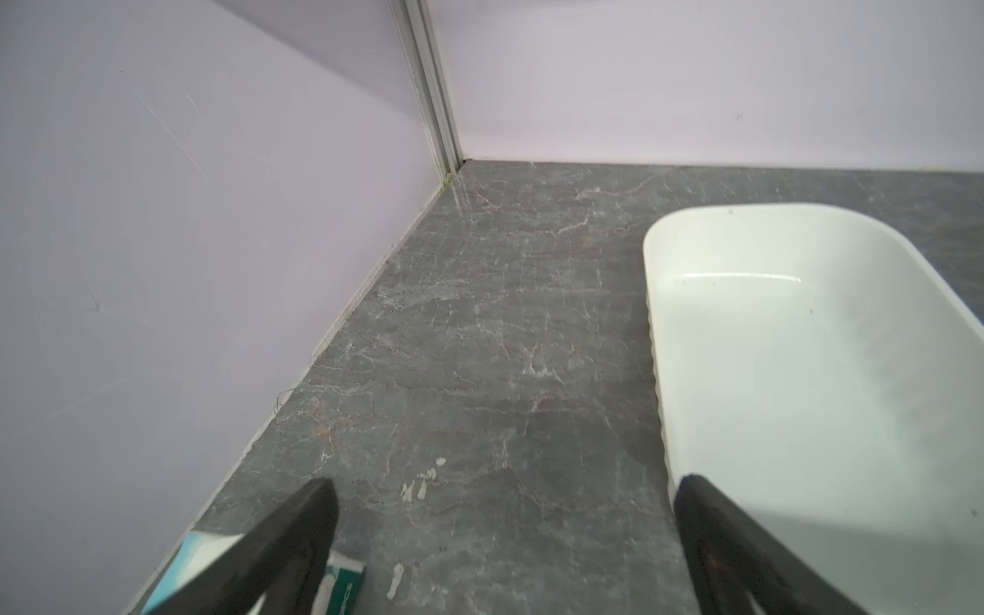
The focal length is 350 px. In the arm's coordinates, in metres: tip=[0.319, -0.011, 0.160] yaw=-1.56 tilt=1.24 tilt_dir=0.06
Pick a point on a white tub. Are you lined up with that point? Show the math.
White tub: at (818, 342)
Going straight down, the gripper lands at: (533, 587)
Error right in the image ≈ 0.224 m
Error up in the image ≈ 0.127 m
Image right, in the arm's axes = (cos(yaw), sin(yaw)) = (cos(-1.56), sin(-1.56)) = (0.011, -1.000)
Image up, in the arm's axes = (-sin(yaw), cos(yaw)) = (1.000, 0.011)
Move = error right * image right + error up * image up = 0.224 * (0.011, -1.000) + 0.127 * (1.000, 0.011) = (0.129, -0.223) m
New position = tip + move = (0.319, -0.011) + (0.129, -0.223) = (0.448, -0.234) m
Length of the move = sqrt(0.129^2 + (-0.223)^2) = 0.258 m
Lined up (within 0.02 m)? 0.258 >= 0.02, so no
